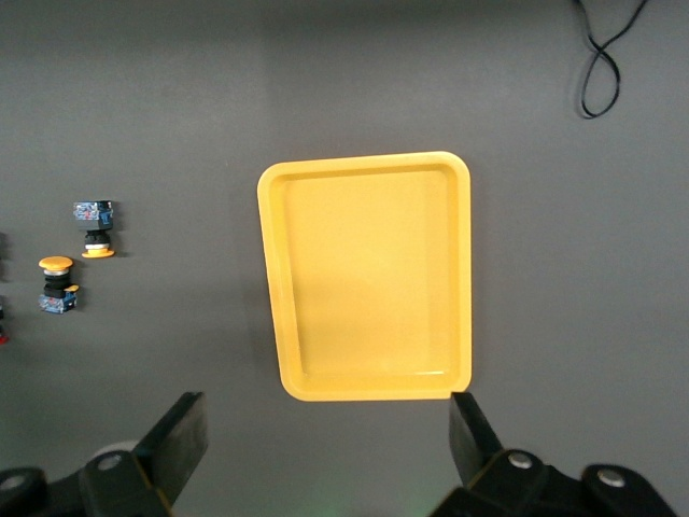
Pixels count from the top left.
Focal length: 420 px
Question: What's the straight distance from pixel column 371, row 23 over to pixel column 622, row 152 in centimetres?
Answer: 34.5 cm

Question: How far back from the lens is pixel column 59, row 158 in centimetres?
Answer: 57.9 cm

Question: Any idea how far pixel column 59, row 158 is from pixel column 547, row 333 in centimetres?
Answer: 72.2 cm

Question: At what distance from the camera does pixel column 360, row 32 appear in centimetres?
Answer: 50.4 cm

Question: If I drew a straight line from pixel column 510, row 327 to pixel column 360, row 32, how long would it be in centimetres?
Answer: 43.2 cm

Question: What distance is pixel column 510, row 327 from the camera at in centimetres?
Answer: 57.5 cm

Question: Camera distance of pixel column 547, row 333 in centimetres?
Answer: 57.1 cm

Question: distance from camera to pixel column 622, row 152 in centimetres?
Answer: 50.7 cm

